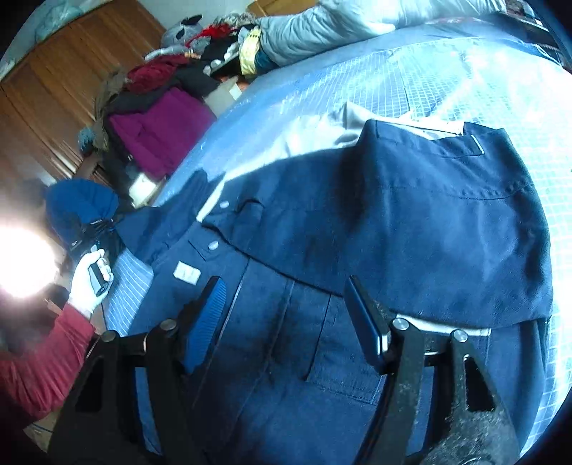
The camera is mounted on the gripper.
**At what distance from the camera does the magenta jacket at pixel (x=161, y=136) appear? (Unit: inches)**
36.9 inches

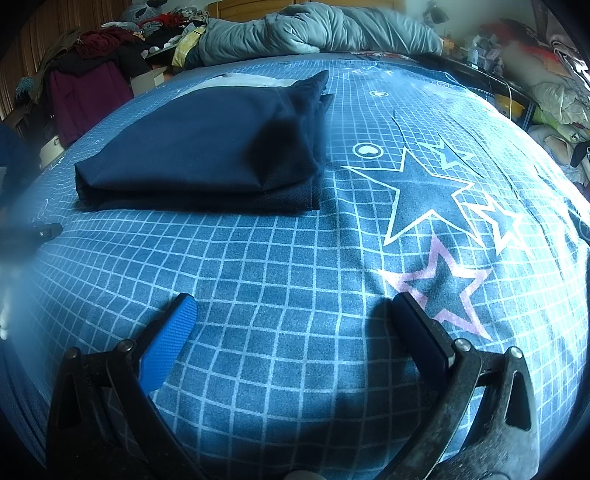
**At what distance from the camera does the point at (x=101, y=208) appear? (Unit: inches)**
7.9 inches

